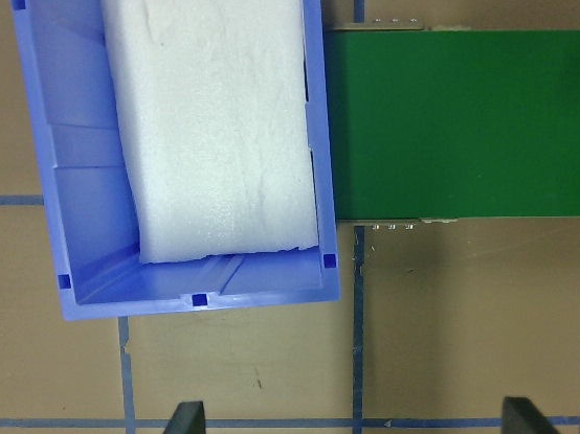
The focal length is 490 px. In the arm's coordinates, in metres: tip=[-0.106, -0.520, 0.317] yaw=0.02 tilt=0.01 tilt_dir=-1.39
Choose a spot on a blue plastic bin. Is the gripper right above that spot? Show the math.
Blue plastic bin: at (103, 279)
Spot straight below the gripper: (330, 286)
Error right in the picture ≈ -0.179 m
Error up in the picture ≈ 0.000 m
Picture right, in the arm's axes = (cos(yaw), sin(yaw)) = (cos(0.02), sin(0.02)) = (1.000, 0.020)
Picture up, in the arm's axes = (-sin(yaw), cos(yaw)) = (-0.020, 1.000)
Move = error right × picture right + error up × picture up = -0.179 × (1.000, 0.020) + 0.000 × (-0.020, 1.000) = (-0.179, -0.004) m
Target = tip + move = (-0.106, -0.520) + (-0.179, -0.004) = (-0.285, -0.524) m
Distance to move = √((-0.179)² + (-0.004)²) = 0.179 m
Lined up (within 0.02 m)? 0.179 ≥ 0.02, so no
